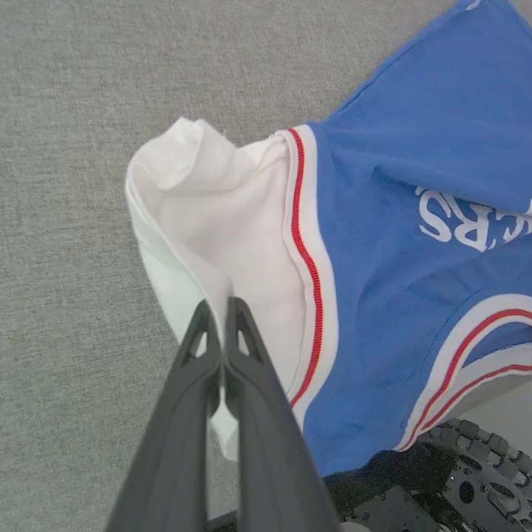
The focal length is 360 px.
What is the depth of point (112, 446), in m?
0.14
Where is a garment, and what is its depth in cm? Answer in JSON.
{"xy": [423, 292], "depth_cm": 19.7}
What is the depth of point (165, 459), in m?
0.06
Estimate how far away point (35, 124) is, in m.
0.15
